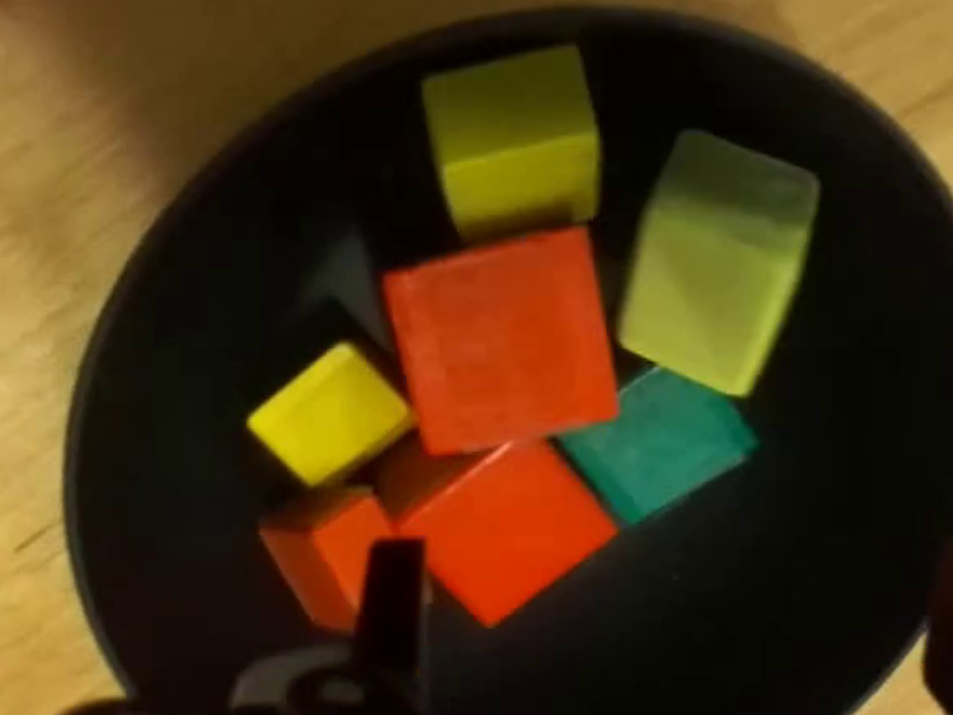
Would the green block near (735,200) be cut away before the middle if you cropped the photo bit by bit from its right side?
Answer:
yes
If the image were rotated 180 degrees in its own plane, which side of the green block near (735,200) would the red block near (498,317) be on, right or left?
Answer:
right
